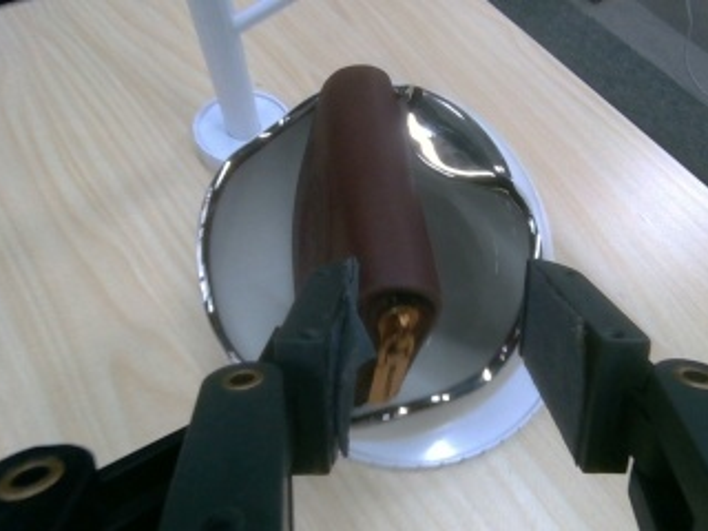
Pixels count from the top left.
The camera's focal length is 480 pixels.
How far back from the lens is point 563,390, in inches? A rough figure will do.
3
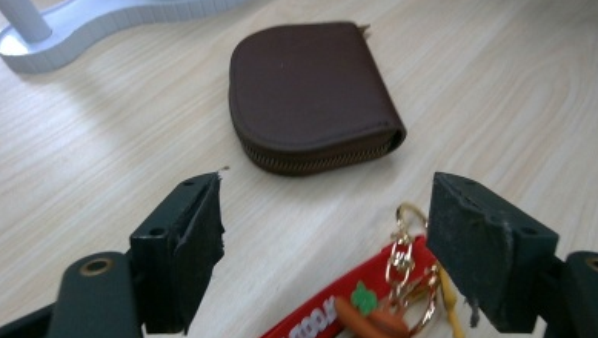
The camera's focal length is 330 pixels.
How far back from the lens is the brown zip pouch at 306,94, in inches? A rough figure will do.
7
